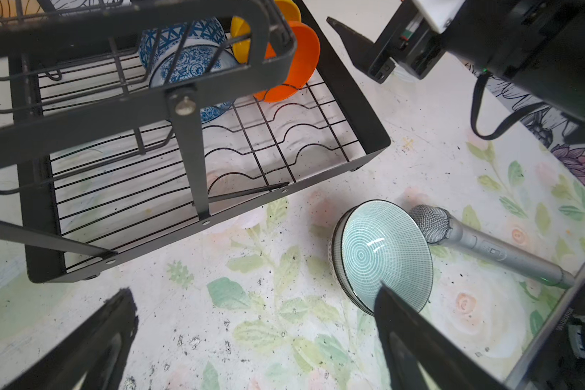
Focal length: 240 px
If this photo were flipped top to bottom, which half would the silver microphone at (444, 230) appear in, right or left?
a: right
b: left
Answer: a
Suppose the picture were reflected as in a mirror. Where would the silver microphone at (444, 230) sit relative to the gripper, right or left?
a: right
b: left
Answer: b
